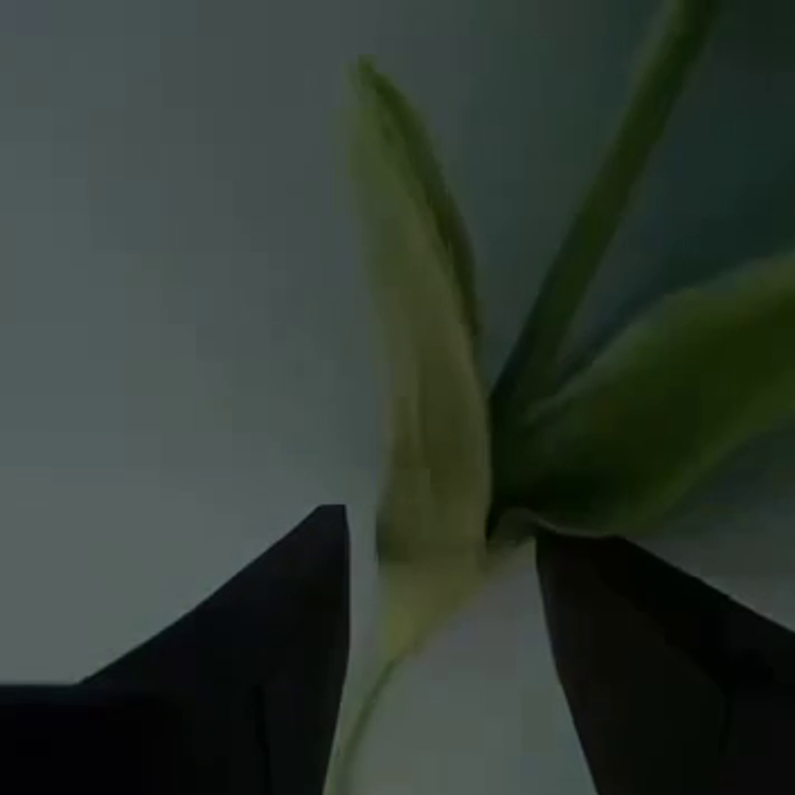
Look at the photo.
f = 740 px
Q: If a printed copy of the photo were rotated by 180 degrees once, where would the green leaf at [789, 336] be, left or right?
A: left
Q: Sliding the camera sideways to centre the green leaf, which way should it move, left or right?
A: right
